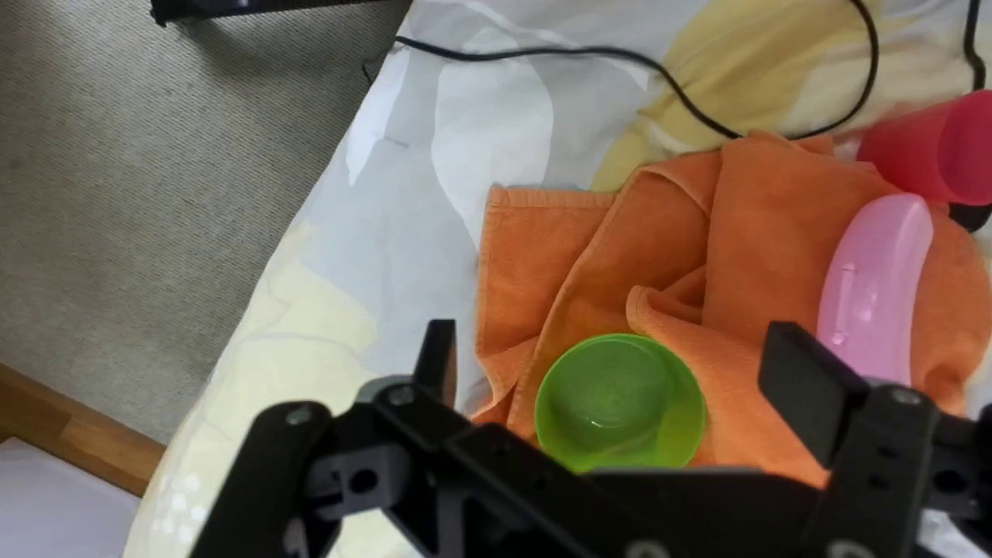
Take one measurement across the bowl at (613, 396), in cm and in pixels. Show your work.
True span ≈ 11.9 cm
Edges: (535, 405), (703, 398)
Span in the image = √((703 − 535)² + (405 − 398)²) = 168 px
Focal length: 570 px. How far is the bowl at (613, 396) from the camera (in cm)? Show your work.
Depth = focal length × true span / span in the image = 570 × 11.9 / 168 = 40.4 cm
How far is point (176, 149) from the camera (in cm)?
105.0
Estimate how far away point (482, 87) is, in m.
0.411
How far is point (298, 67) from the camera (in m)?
1.047
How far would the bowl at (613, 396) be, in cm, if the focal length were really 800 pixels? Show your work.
Depth = focal length × true span / span in the image = 800 × 11.9 / 168 = 56.7 cm
